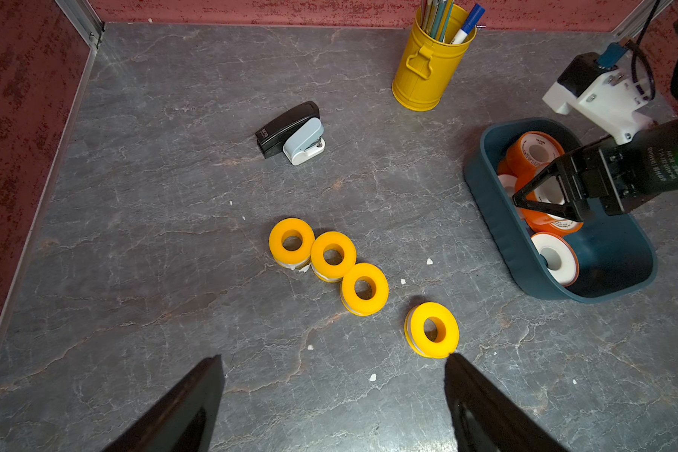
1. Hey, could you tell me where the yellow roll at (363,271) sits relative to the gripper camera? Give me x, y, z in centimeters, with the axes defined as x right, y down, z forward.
[3.9, 5.6, 31.6]
